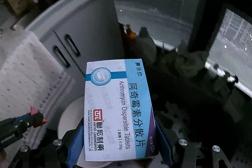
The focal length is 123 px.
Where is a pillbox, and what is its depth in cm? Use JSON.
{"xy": [117, 109], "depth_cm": 10.7}
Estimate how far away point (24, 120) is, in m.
0.155
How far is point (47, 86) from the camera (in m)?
0.385
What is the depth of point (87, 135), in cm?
9.7
